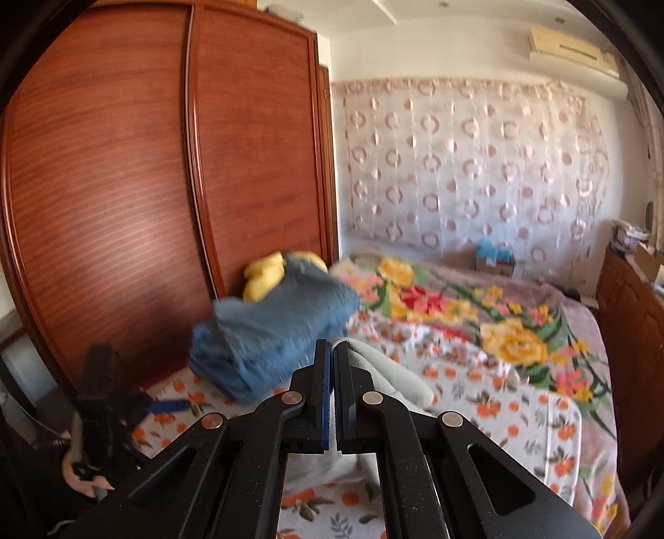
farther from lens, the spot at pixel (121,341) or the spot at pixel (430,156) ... The spot at pixel (430,156)
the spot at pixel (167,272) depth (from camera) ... 28.9 inches
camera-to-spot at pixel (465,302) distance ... 41.7 inches
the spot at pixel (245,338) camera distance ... 14.5 inches
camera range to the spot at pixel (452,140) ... 61.5 inches
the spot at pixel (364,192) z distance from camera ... 84.8 inches
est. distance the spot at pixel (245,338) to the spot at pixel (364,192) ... 80.0 inches
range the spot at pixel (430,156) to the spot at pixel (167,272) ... 74.6 inches
